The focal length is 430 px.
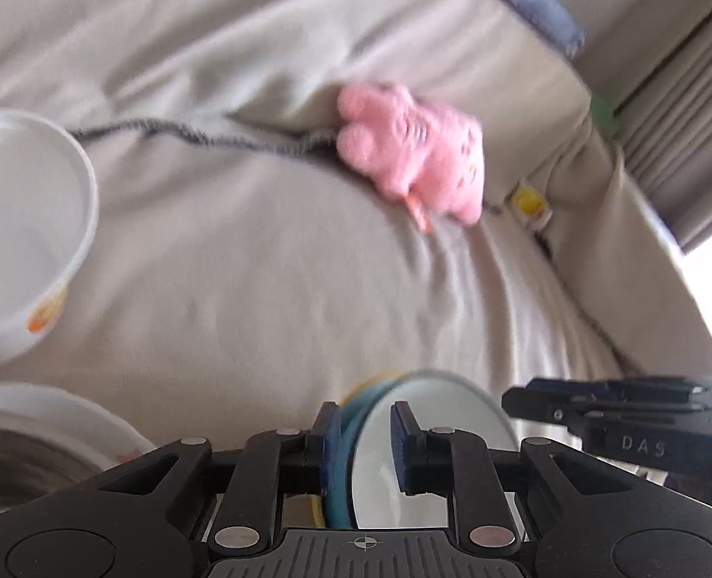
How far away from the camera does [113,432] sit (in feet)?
0.587

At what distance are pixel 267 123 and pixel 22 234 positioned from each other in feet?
0.951

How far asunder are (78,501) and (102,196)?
0.934 feet

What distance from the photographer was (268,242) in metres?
0.354

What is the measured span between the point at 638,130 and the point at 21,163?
111.0 cm

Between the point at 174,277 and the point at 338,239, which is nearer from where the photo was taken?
the point at 174,277

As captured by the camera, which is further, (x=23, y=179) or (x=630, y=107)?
(x=630, y=107)

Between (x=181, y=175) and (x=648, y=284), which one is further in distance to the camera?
(x=648, y=284)

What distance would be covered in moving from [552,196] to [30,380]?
2.764 ft

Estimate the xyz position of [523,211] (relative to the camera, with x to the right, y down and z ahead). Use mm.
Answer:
(315, -148, 762)

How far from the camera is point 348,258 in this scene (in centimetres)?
39.9

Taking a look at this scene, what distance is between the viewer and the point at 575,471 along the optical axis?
7.9cm

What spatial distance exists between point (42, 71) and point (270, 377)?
33.1cm

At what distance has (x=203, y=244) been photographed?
12.41 inches

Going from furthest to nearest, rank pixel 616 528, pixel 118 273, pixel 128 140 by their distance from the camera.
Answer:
1. pixel 128 140
2. pixel 118 273
3. pixel 616 528

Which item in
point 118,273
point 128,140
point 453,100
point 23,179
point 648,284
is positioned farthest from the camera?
point 648,284

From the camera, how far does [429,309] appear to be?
0.423 m

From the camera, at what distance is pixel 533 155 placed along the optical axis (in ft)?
2.422

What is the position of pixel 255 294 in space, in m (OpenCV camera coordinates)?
(-0.075, 0.004, 0.317)

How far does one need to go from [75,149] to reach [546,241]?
756mm

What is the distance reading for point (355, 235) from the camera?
1.394 ft

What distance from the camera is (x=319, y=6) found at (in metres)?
0.352

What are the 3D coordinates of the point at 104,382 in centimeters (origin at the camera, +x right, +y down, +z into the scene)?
(-14.6, 5.3, 21.6)
